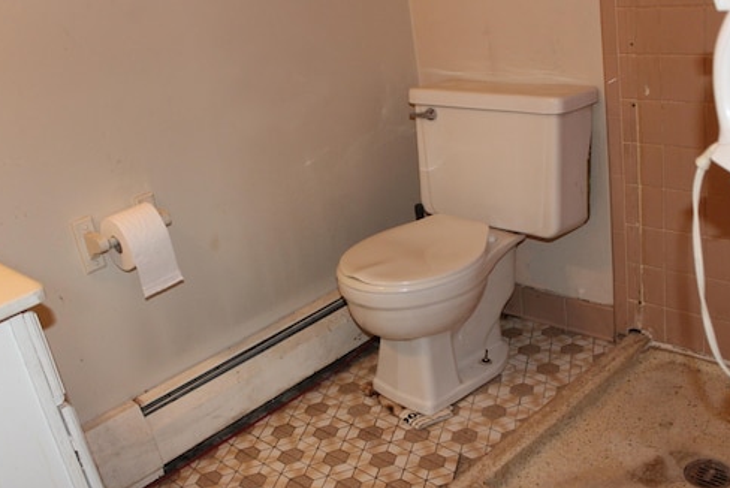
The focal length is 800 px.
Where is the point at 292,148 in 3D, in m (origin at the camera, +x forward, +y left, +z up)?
(2.28, 0.21, 0.27)

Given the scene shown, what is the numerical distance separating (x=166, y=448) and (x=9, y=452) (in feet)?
2.92

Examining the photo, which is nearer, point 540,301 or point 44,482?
point 44,482

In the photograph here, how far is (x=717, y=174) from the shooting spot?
6.33 feet

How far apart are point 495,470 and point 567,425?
0.91ft

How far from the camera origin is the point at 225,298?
7.24 ft

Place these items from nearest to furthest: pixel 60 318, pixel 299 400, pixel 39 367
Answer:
1. pixel 39 367
2. pixel 60 318
3. pixel 299 400

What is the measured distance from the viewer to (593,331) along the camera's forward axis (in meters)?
2.40

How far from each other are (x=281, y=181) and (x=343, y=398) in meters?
0.65

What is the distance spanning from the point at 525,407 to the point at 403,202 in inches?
32.0

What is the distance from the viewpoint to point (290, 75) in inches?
88.2

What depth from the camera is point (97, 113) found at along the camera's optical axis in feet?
6.15

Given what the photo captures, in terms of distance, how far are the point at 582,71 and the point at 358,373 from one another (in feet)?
3.58

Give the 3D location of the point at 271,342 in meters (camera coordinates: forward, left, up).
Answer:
(2.28, 0.27, -0.28)

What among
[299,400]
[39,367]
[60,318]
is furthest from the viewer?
[299,400]

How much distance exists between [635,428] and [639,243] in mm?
519

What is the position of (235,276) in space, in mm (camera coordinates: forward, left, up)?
(2219, 357, -89)

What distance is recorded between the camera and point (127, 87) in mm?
1915

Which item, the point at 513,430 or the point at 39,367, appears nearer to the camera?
the point at 39,367

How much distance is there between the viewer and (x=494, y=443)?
6.60 feet

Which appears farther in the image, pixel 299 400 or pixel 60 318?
pixel 299 400

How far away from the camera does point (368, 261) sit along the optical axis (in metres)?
2.10

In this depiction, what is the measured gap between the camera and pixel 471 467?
1.87 m
